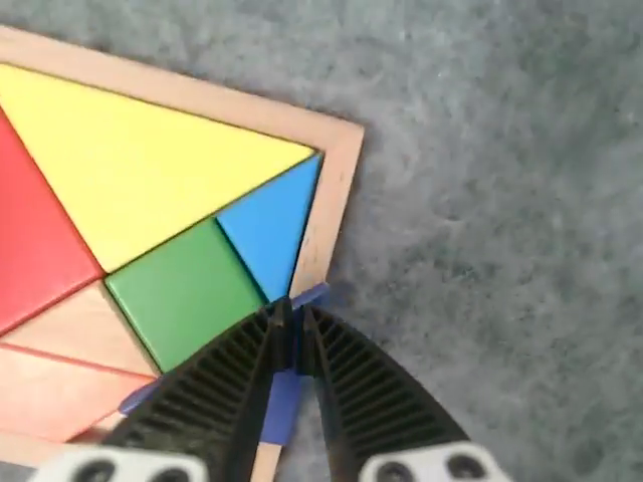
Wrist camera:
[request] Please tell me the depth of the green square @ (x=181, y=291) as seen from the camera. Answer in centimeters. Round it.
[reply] ~14 centimeters
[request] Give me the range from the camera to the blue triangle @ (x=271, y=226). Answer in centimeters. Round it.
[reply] ~14 centimeters
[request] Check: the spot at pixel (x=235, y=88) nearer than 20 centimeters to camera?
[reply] Yes
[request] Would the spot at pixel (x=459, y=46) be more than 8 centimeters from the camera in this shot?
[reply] Yes
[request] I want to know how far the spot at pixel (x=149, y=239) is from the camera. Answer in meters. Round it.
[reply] ~0.14 meters
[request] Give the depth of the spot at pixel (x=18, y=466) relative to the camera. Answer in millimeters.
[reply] ~149 millimeters
